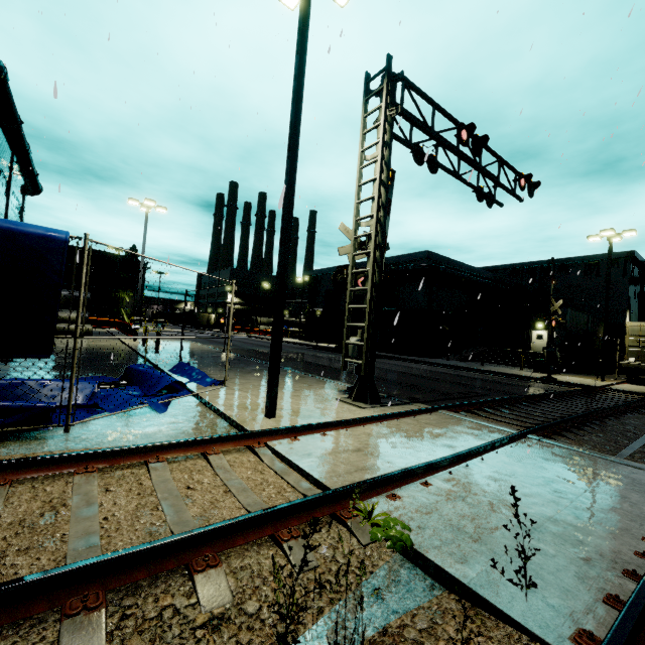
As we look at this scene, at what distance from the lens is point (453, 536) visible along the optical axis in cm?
307

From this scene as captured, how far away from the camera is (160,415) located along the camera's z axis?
6.57 meters

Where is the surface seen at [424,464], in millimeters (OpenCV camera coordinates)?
(1391, 1926, 4387)

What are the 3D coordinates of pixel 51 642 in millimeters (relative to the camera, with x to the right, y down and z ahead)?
(-1521, 1798, 1812)

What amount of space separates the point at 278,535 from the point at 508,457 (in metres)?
4.34

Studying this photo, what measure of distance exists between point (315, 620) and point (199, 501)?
5.81 ft

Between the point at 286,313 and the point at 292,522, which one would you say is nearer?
the point at 292,522

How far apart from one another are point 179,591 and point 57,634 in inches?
26.1

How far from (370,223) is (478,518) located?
23.1 feet

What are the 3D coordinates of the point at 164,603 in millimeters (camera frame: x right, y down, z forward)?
(-1048, 1865, 2143)

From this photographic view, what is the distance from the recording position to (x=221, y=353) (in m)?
19.3

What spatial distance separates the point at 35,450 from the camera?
4.49 metres

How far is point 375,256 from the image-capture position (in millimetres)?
8133

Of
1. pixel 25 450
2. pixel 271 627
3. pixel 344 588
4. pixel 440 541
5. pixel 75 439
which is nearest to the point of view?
pixel 271 627

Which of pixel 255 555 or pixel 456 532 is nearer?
pixel 255 555

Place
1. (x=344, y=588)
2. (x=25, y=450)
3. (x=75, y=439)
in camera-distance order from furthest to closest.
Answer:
(x=75, y=439)
(x=25, y=450)
(x=344, y=588)

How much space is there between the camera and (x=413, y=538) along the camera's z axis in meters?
2.99

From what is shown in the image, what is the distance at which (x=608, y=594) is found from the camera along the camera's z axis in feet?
8.09

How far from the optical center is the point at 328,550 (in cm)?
286

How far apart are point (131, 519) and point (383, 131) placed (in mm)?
9082

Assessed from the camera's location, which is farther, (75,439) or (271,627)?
(75,439)

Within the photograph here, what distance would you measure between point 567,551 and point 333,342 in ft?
100

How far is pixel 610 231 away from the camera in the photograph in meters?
20.7
